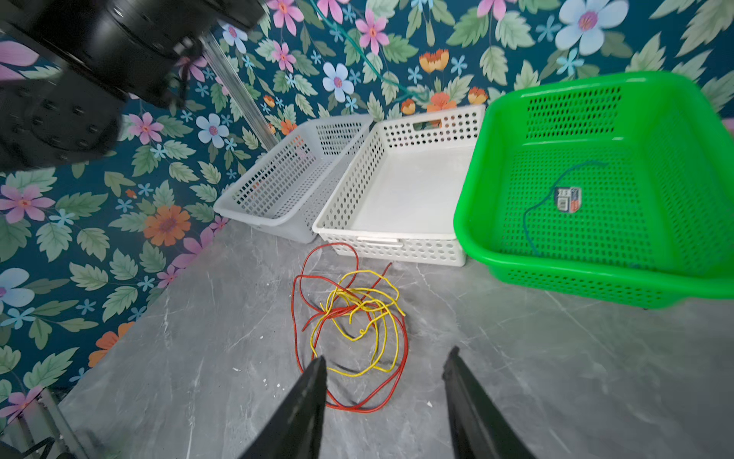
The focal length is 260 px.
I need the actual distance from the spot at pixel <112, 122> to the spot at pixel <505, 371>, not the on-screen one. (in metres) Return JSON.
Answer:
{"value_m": 0.427}
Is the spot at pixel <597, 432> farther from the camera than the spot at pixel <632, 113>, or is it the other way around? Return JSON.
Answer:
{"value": "spot at pixel <632, 113>"}
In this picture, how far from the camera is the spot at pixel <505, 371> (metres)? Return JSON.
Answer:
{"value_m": 0.281}
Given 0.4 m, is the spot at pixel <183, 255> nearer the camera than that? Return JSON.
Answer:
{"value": false}
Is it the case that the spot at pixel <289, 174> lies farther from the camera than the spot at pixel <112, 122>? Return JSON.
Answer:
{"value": true}
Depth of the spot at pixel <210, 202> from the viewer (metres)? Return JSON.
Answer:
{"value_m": 0.758}
